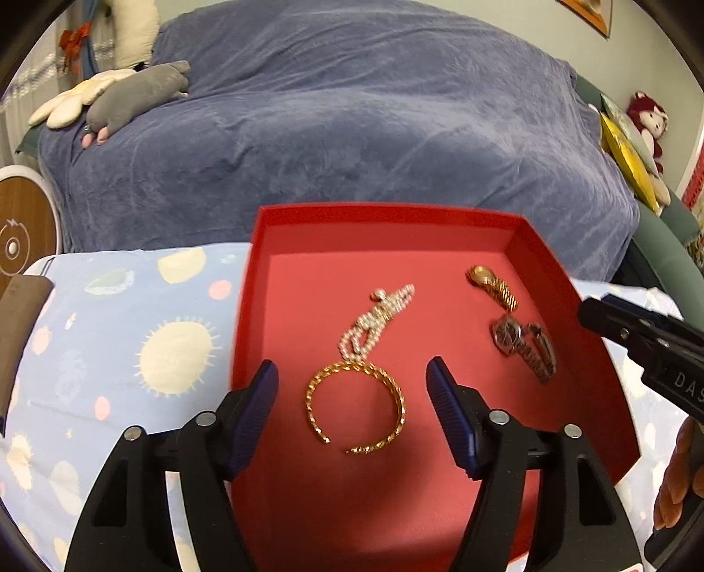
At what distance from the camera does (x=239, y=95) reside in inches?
24.59

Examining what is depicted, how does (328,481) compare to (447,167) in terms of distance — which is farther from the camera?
(447,167)

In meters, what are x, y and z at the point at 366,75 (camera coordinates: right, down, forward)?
(0.043, -0.718, 0.676)

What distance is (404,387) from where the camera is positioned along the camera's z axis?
163 millimetres

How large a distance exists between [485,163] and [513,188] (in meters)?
0.108

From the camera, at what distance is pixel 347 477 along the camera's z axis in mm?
126

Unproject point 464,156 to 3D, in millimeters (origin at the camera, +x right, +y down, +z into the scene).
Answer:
(260, -326, 540)

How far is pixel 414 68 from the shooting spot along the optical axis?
66.9 cm

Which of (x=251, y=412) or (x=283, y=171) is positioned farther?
(x=283, y=171)

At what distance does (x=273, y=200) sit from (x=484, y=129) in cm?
59.9

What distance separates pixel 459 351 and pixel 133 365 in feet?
0.783

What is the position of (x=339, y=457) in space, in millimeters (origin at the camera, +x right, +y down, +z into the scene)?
(-8, 90, 133)

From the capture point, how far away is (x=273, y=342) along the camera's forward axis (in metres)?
0.174

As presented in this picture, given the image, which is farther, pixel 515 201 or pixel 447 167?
pixel 515 201

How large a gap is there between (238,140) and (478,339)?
24.18 inches

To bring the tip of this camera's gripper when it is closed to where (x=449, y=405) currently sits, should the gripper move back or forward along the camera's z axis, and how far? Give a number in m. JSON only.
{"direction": "back", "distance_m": 0.043}

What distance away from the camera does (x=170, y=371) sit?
0.150 meters

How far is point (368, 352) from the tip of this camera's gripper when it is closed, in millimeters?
46

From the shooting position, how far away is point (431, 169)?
0.556m

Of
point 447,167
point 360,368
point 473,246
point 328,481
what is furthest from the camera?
point 447,167

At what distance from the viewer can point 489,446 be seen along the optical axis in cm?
6.6

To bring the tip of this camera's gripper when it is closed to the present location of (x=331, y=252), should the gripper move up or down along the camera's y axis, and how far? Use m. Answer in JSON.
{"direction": "up", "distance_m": 0.072}

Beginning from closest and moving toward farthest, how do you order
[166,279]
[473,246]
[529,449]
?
[529,449] → [166,279] → [473,246]

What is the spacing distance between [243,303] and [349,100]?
662 mm

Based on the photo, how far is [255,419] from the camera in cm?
8.6

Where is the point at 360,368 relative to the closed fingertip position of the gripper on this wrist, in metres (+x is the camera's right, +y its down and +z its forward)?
(0.005, 0.010, 0.036)
